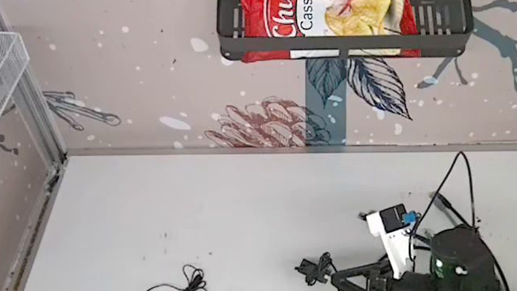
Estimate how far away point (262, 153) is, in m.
1.30
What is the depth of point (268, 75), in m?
1.17
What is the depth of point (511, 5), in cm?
105.6
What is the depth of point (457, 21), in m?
0.97
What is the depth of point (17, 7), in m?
1.04
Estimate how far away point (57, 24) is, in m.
1.07
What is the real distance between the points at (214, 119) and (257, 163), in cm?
13.3
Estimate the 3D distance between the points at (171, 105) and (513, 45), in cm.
69.8
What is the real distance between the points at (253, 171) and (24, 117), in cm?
48.1
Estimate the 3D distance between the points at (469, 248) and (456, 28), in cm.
46.4
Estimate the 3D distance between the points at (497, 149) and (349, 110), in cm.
34.7
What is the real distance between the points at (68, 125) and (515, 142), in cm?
98.2
